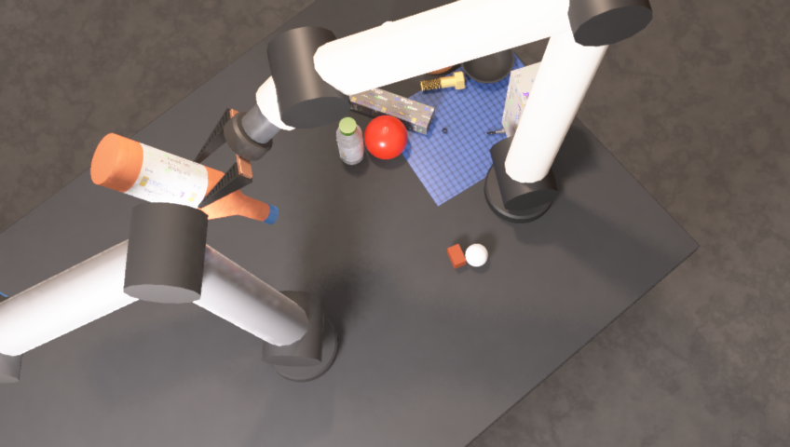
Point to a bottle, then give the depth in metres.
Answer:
(168, 179), 1.605 metres

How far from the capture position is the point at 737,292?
9.523 ft

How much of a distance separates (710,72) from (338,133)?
151.9 centimetres

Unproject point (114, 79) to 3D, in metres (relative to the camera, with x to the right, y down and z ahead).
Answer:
(-0.789, -0.404, 3.123)

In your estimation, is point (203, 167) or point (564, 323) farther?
point (564, 323)

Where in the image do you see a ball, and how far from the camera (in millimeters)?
(476, 254), 1958 millimeters

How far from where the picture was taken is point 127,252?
4.541 feet

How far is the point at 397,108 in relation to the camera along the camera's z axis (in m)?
2.05

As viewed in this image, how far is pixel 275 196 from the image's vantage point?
2040 mm

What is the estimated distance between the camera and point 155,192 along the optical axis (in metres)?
1.60

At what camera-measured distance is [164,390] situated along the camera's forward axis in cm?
193.6

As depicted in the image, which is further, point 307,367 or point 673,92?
point 673,92

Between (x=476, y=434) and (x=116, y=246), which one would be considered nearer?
(x=116, y=246)

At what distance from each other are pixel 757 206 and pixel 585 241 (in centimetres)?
115.9

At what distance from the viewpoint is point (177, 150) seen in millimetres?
2071

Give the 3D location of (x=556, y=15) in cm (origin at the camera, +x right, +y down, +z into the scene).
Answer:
(19.5, -25.2, 134.3)

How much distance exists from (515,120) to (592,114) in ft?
3.84

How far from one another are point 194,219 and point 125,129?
1.78m

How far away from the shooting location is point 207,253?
1439 millimetres
